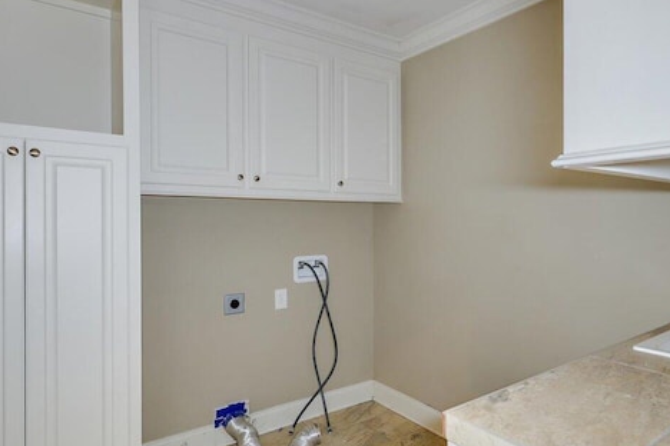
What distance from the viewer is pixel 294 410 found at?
8.80 ft

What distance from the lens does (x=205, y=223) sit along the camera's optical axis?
2426 millimetres

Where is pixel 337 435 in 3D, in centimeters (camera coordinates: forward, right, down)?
(252, 2, 126)

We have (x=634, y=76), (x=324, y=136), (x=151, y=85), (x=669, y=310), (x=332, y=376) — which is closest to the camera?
(x=634, y=76)

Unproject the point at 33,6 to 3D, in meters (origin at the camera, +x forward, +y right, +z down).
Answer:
(1.82, -1.19, -0.86)

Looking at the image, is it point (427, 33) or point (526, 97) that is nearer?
point (526, 97)

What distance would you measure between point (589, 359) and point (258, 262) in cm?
186

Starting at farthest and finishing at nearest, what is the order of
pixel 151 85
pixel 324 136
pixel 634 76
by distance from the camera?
pixel 324 136 → pixel 151 85 → pixel 634 76

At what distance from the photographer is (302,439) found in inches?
88.4

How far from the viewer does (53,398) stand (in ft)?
4.84

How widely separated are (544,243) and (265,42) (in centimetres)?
170

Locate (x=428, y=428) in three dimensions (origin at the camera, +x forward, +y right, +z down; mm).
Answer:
(2552, 575, 1255)

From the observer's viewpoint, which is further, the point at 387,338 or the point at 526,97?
the point at 387,338

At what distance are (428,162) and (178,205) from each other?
1444 millimetres

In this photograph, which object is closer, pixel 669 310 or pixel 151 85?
pixel 669 310

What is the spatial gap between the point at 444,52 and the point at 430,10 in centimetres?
26

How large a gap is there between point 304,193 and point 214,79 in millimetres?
705

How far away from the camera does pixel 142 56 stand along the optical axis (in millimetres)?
1945

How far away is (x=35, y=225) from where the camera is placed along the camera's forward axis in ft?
4.78

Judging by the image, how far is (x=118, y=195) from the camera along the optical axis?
1584 mm

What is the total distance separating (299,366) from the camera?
273 cm

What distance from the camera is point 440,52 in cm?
251

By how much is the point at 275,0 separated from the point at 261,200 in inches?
41.7
